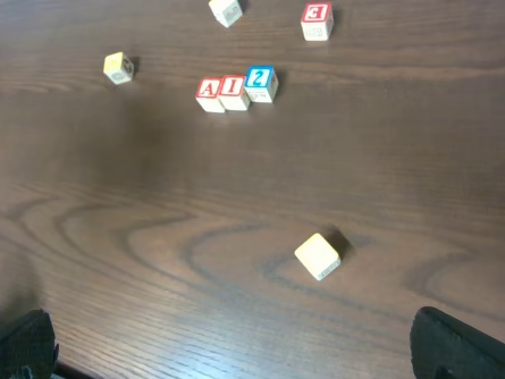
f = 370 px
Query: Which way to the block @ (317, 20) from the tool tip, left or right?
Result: Right for the block @ (317, 20).
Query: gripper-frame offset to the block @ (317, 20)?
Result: The gripper should go 103 millimeters right, 87 millimeters up and 407 millimeters forward.
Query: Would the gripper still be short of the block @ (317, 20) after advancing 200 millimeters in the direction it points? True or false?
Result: true
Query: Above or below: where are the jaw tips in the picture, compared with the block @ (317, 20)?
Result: In the picture, the jaw tips are below the block @ (317, 20).
